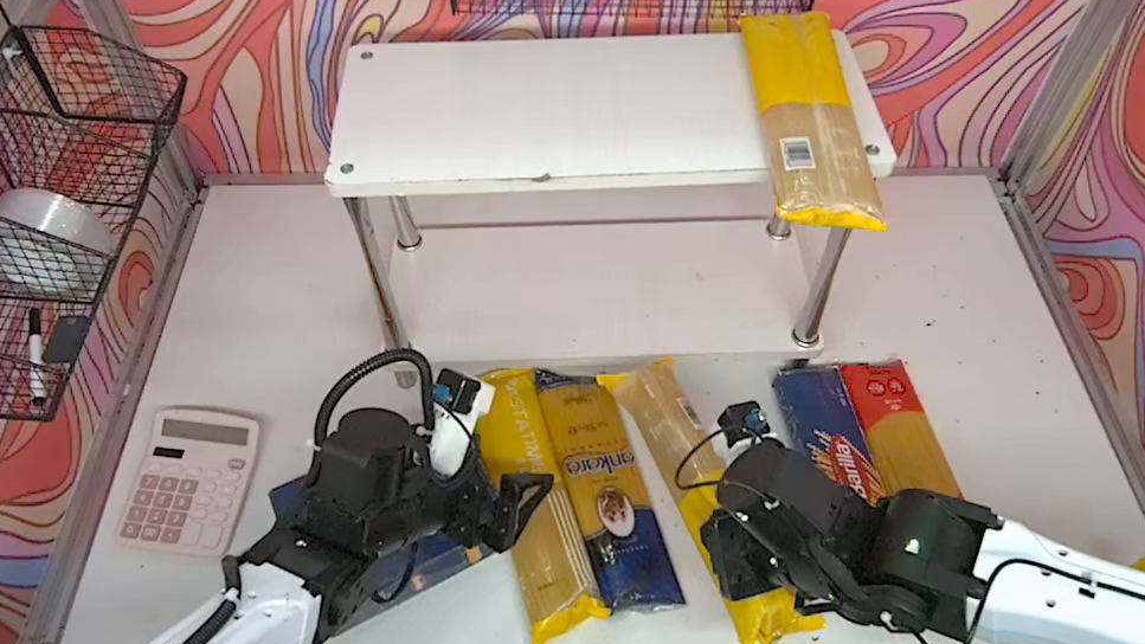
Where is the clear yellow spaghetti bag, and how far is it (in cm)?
(819, 161), 72.7 cm
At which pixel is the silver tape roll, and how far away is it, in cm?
(45, 208), 75.4 cm
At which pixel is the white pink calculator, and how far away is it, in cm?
(188, 497), 90.4 cm
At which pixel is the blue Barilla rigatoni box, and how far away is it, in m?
(443, 551), 0.821 m
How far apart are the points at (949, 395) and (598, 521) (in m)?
0.452
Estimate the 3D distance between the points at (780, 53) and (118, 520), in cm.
82.3
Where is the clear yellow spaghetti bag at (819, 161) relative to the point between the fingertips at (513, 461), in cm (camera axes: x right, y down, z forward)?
26.4, -27.9, -12.0
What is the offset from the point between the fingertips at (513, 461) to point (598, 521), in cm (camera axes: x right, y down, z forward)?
8.5, 7.0, 3.6
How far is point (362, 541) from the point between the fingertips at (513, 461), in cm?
21.5
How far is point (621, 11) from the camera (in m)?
1.089
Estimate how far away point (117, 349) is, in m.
1.087
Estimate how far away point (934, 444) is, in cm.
95.8
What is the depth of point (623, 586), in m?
0.847
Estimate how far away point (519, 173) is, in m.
0.749
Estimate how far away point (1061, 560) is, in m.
0.511
